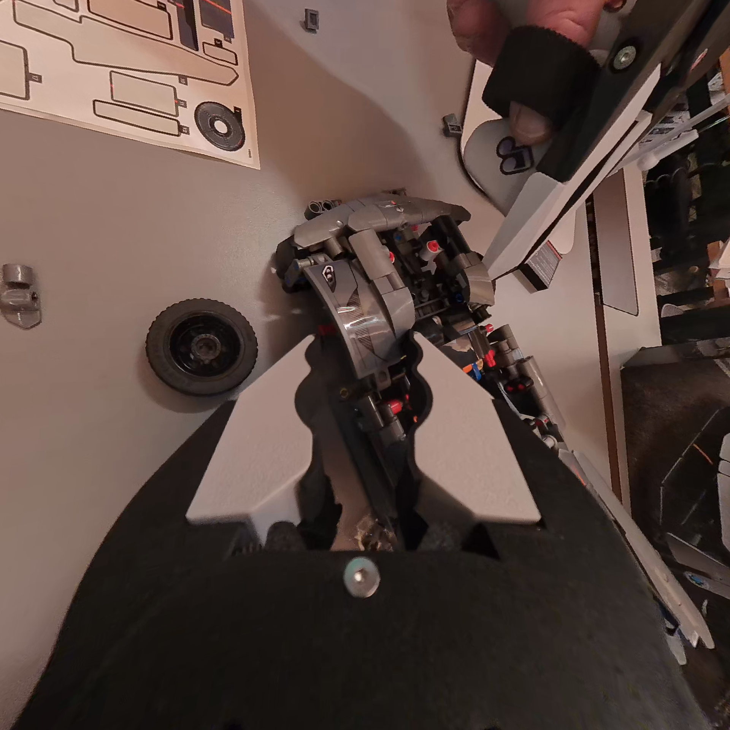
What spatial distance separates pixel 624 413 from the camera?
34.4cm

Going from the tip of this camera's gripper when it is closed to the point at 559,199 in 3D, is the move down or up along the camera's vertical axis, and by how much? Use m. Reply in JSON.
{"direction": "up", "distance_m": 0.059}

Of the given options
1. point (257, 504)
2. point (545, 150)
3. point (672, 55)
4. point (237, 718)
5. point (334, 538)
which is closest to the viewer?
point (237, 718)

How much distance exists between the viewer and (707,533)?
27.8cm

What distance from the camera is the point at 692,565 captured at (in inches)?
11.15

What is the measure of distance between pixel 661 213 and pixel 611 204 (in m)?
1.50

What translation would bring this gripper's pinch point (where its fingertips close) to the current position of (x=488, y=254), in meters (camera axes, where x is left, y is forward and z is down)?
(-0.066, 0.013, -0.045)

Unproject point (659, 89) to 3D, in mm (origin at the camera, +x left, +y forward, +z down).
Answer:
(-128, 133, -120)

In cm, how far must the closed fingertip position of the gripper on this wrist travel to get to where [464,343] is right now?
5.3

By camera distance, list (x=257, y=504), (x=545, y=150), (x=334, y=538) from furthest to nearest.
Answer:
1. (x=334, y=538)
2. (x=545, y=150)
3. (x=257, y=504)

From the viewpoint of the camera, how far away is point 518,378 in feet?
0.62

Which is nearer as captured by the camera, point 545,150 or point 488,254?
point 545,150

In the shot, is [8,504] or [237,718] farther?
[8,504]

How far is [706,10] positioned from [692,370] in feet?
1.03

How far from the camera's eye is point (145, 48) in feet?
0.48

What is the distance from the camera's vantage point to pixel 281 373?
10.3 cm

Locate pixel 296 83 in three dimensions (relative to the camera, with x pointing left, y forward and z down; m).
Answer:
(0.041, 0.185, -0.170)

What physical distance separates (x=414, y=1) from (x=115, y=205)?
29.1 centimetres

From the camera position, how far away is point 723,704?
0.26 metres

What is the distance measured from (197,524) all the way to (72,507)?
0.323 ft

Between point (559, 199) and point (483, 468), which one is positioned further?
point (559, 199)

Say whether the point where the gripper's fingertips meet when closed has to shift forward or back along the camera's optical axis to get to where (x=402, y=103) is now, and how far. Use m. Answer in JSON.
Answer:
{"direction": "forward", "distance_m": 0.075}

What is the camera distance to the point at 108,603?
0.05 meters

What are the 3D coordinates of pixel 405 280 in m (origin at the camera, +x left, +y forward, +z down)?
(-0.021, 0.159, -0.044)

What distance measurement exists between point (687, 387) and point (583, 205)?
0.22m

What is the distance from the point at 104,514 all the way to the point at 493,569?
0.473 feet

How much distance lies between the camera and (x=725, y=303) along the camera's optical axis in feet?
3.57
